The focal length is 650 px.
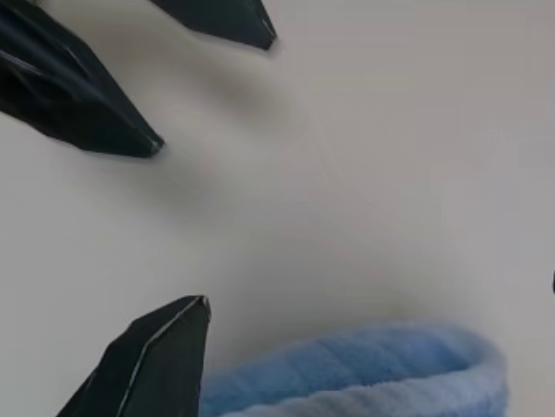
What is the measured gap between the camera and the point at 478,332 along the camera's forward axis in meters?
0.257

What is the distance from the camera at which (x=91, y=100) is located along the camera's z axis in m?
0.181

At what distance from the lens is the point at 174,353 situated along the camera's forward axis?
0.109 meters

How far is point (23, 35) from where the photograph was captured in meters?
0.181
